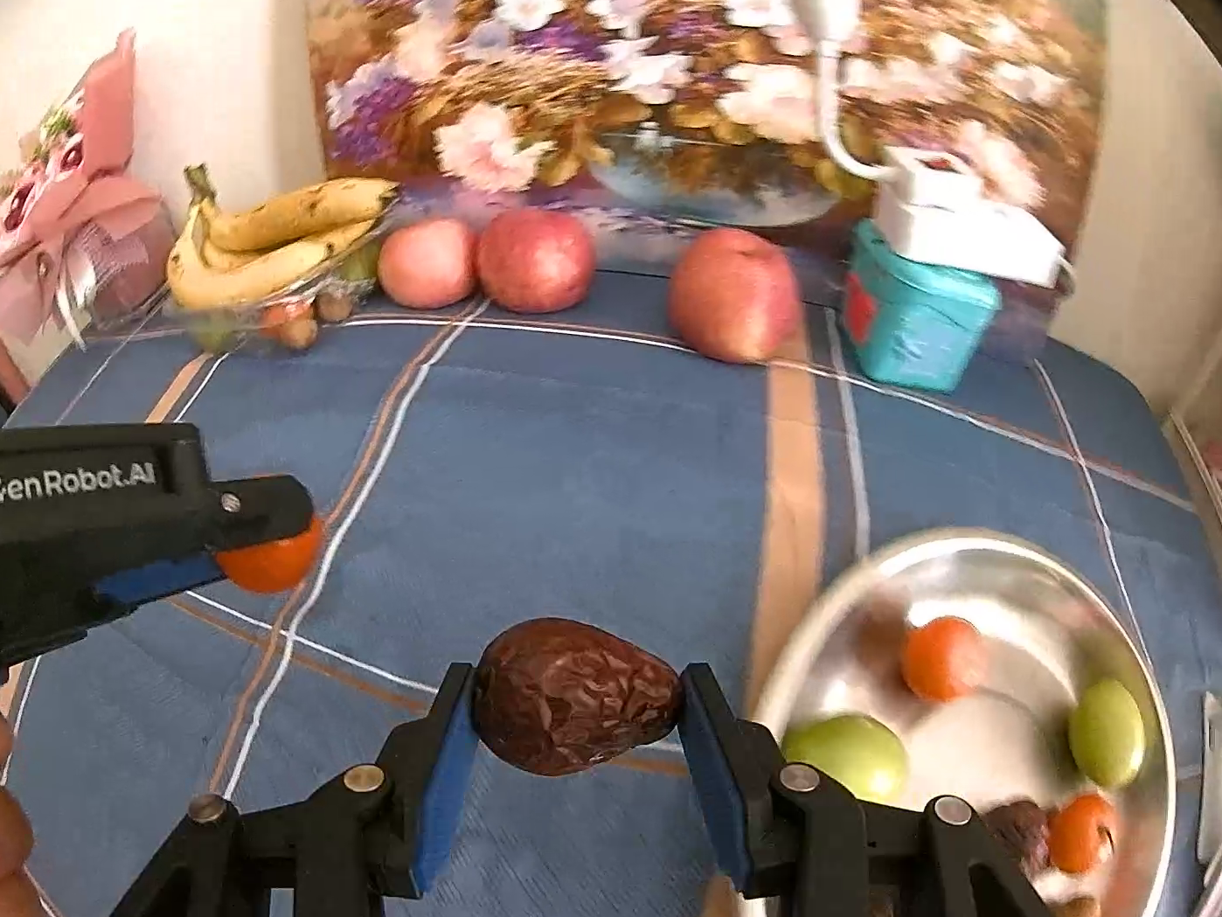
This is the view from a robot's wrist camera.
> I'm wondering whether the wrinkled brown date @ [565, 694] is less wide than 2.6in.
yes
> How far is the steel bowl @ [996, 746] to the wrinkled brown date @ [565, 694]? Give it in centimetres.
19.8cm
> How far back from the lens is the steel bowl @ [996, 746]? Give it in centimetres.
16.2cm
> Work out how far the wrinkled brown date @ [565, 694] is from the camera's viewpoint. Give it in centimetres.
10.5cm
